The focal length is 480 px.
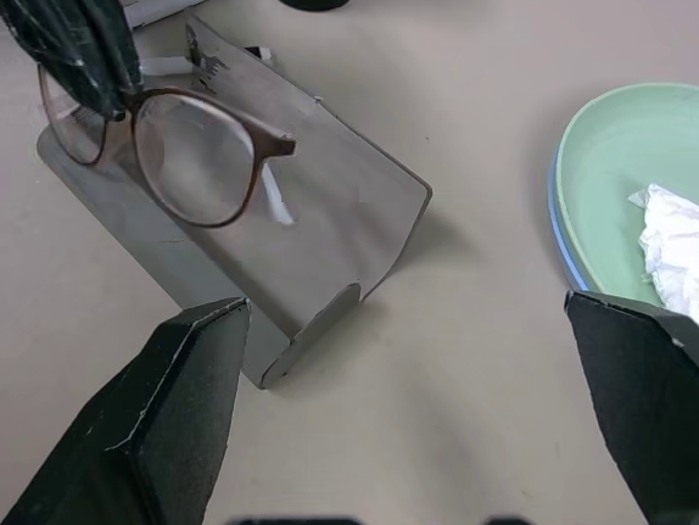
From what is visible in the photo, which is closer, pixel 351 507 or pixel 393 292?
pixel 351 507

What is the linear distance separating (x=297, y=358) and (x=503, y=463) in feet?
0.305

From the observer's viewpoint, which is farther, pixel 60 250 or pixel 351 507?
pixel 60 250

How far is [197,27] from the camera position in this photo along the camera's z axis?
25.8 cm

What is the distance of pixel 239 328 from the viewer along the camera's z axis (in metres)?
0.100

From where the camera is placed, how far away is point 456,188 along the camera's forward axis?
257 millimetres

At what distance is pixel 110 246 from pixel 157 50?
139mm

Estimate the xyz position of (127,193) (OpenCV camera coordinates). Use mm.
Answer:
(-99, -31, 214)

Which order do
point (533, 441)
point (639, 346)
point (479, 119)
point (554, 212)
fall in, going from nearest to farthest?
point (639, 346) → point (533, 441) → point (554, 212) → point (479, 119)

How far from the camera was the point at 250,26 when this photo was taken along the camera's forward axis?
12.09 inches

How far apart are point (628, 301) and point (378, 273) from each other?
144 mm

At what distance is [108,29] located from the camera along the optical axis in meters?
0.165

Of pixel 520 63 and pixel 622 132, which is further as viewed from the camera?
pixel 520 63

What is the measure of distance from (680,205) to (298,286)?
191 millimetres

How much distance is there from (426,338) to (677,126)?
0.669 ft

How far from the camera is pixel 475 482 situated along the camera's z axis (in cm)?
18.6

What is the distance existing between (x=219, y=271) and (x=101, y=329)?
0.184 feet

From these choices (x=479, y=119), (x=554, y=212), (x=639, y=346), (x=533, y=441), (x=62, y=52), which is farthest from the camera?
(x=479, y=119)

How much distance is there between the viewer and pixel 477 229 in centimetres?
24.5

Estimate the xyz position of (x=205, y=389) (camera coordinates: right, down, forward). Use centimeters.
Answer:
(-2.4, 2.1, 7.9)

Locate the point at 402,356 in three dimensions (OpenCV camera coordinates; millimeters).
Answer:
(23, 41, 209)

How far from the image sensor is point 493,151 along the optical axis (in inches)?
10.74

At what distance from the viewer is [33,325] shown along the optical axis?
0.203m
